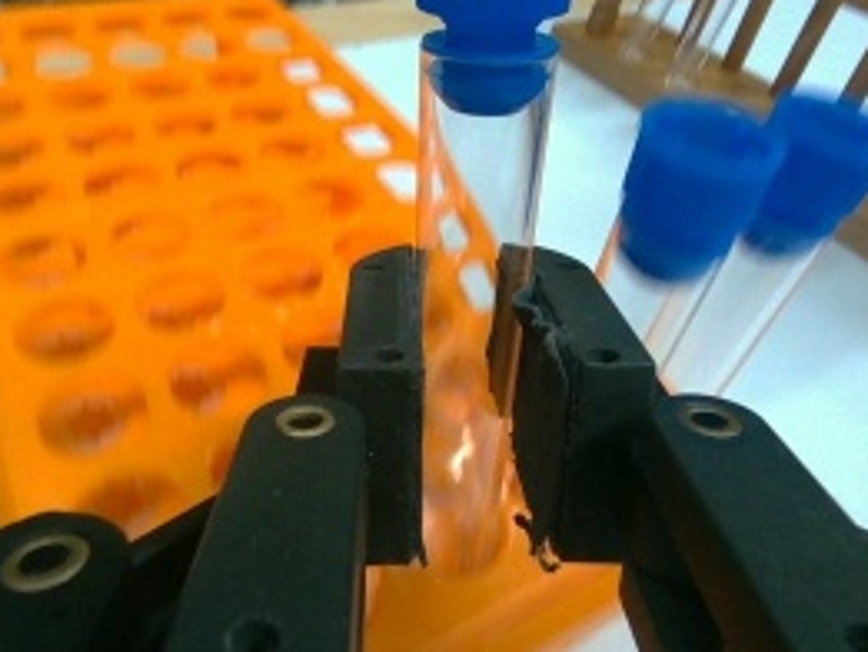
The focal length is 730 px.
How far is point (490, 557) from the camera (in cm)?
10.8
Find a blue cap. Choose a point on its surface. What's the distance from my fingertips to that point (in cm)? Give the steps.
Where the fingertips would meet: at (457, 335), depth ≈ 11.4 cm
Blue cap: at (706, 158), depth ≈ 8.1 cm
Forward = object depth - fingertip depth = 8.1 - 11.4 = -3.3 cm
Right of the fingertips ≈ 2.5 cm
Down from the fingertips ≈ -2.2 cm
Distance = √(forward² + right² + down²) = √((-3.3)² + 2.5² + (-2.2)²) = 4.7 cm
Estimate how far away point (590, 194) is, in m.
0.289
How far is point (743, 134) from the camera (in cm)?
8.4
